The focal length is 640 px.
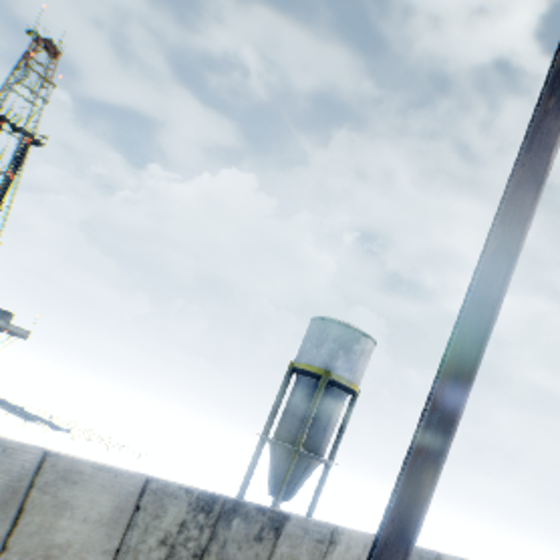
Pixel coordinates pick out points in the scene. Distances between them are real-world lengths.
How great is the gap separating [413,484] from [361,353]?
33845 millimetres

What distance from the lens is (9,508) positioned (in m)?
6.44

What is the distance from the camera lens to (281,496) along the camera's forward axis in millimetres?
34190

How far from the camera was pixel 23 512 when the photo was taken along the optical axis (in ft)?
21.4

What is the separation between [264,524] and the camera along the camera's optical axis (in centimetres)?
870

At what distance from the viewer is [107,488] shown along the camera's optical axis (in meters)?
7.11

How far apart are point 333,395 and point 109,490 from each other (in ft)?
98.6

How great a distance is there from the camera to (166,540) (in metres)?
7.64

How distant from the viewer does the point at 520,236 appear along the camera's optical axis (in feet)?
12.7

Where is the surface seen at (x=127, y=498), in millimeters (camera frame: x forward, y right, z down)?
(7274, -1654, 2478)

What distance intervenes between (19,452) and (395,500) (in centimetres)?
431

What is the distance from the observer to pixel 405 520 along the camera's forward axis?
3410 millimetres

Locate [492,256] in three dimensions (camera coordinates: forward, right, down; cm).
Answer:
(384, 130, -13)

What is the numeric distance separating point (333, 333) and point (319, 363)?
1.91 m

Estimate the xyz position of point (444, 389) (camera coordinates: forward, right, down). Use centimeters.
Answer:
(363, 97, 65)

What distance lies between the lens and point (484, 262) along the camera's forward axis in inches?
152
